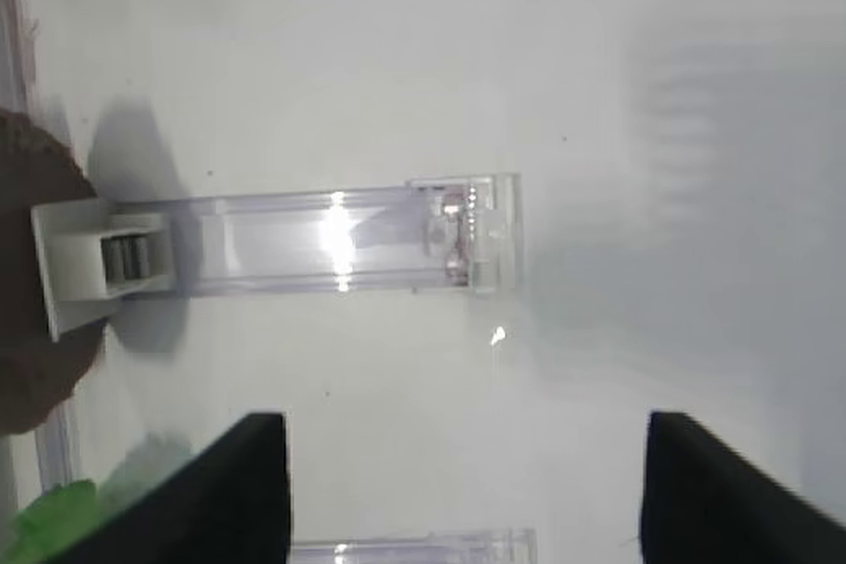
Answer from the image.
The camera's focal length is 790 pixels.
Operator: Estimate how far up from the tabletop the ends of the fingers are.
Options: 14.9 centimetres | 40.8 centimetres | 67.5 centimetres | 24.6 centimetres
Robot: 14.9 centimetres
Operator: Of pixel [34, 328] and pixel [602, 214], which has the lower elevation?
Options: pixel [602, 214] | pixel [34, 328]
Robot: pixel [602, 214]
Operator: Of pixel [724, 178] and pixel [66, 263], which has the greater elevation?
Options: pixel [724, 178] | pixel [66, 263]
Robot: pixel [66, 263]
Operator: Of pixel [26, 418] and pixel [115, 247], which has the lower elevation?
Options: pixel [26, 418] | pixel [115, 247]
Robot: pixel [115, 247]
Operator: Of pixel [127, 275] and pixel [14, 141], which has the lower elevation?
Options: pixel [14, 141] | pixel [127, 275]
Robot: pixel [127, 275]
